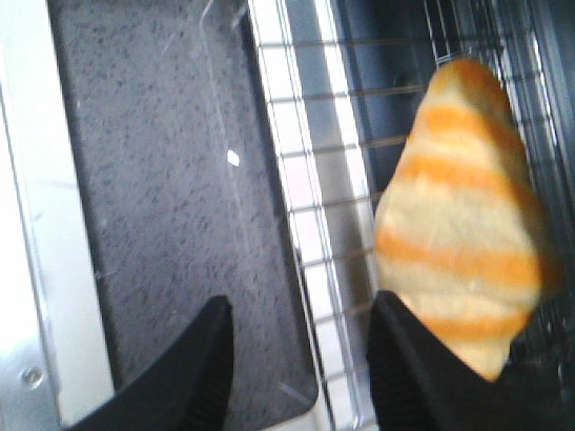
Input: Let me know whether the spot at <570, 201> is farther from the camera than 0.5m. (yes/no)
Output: no
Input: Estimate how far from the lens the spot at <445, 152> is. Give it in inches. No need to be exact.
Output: Depth: 8in.
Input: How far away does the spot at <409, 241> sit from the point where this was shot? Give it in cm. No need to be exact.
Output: Its depth is about 19cm.
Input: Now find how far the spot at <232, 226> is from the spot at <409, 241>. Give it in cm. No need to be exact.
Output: The distance is about 11cm.
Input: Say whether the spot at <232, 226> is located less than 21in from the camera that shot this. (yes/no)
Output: yes
